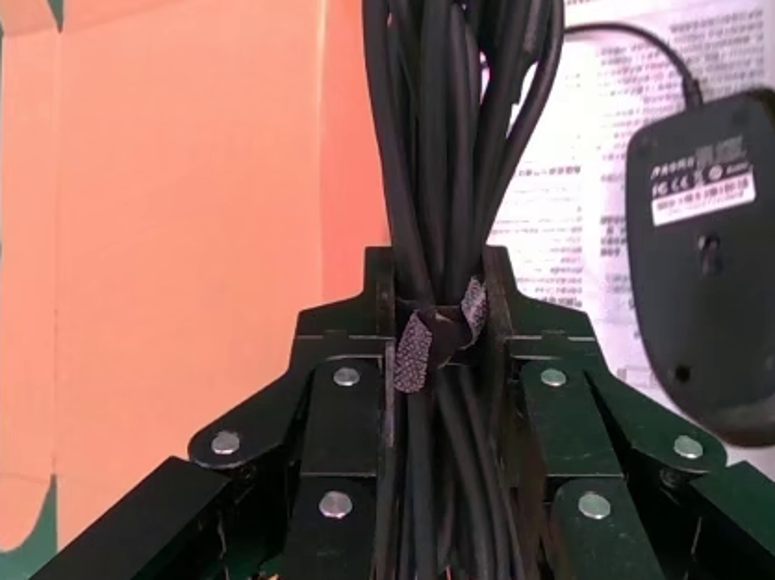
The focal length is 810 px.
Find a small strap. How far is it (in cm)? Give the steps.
Pixel: (442, 328)
Opposite edges: (416, 310), (455, 354)
Apparent size = √((455 - 416)² + (354 - 310)²) = 59 px
Real size ≈ 1.1 cm
Distance = focal length · real size / apparent size = 810 · 1.1 / 59 = 15.1 cm
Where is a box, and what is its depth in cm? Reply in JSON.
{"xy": [191, 214], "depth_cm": 38.8}
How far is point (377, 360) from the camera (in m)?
0.128
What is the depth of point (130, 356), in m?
0.418
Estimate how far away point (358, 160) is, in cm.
34.1
